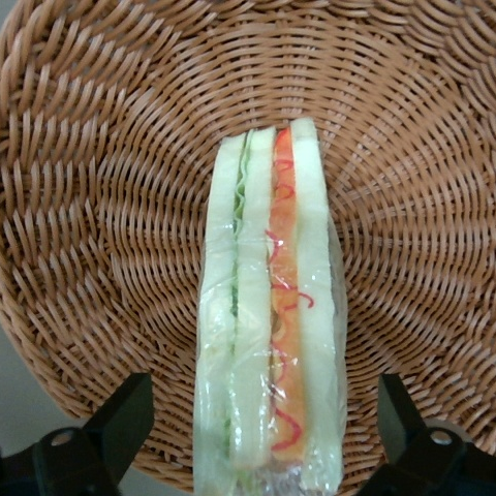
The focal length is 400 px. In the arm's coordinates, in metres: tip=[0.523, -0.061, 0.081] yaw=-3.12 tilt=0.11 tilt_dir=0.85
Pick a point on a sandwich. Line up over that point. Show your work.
Sandwich: at (269, 341)
Where the gripper would land: (268, 381)
Offset right in the image ≈ 0.005 m
Offset up in the image ≈ 0.030 m
Image right, in the arm's axes = (cos(yaw), sin(yaw)) = (cos(-3.12), sin(-3.12)) = (-1.000, -0.022)
Image up, in the arm's axes = (-sin(yaw), cos(yaw)) = (0.022, -1.000)
Move = offset right × image right + offset up × image up = 0.005 × (-1.000, -0.022) + 0.030 × (0.022, -1.000) = (-0.004, -0.030) m
Target = tip + move = (0.523, -0.061) + (-0.004, -0.030) = (0.519, -0.091) m
Length of the move = √((-0.004)² + (-0.030)²) = 0.030 m
Lined up before moving (within 0.02 m)? 0.030 ≥ 0.02, so no
